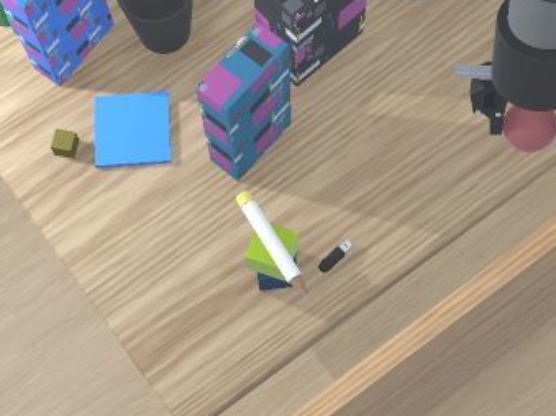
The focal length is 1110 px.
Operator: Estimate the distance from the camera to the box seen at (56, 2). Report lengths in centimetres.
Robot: Close to 111.2 centimeters.
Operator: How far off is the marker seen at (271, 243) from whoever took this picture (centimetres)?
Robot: About 106.2 centimeters.
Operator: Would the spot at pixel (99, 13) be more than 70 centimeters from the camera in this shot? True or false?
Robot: True.
